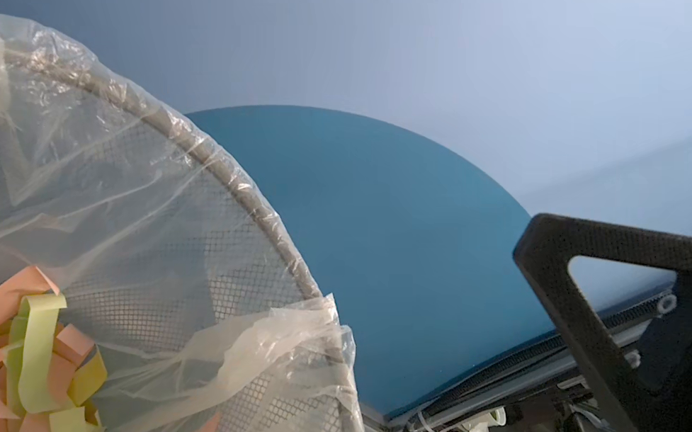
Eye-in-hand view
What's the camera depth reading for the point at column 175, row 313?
Along the camera's viewing axis, the point at column 175, row 313 is 11.2 in out.
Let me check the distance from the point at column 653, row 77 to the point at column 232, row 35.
Measured in 3D, the distance from the point at column 653, row 77 to the point at column 232, row 35 is 12.7 in.
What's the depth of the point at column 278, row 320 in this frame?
Along the camera's viewing axis, the point at column 278, row 320 is 9.7 in out.
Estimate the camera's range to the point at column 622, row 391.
The point at column 622, row 391 is at a depth of 6.2 in.
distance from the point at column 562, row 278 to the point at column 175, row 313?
Measured point to point, the point at column 562, row 278 and the point at column 175, row 313 are 8.5 in apart.
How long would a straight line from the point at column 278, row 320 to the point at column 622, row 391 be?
The real-world distance between the point at column 278, row 320 and the point at column 622, row 391 is approximately 5.9 in.
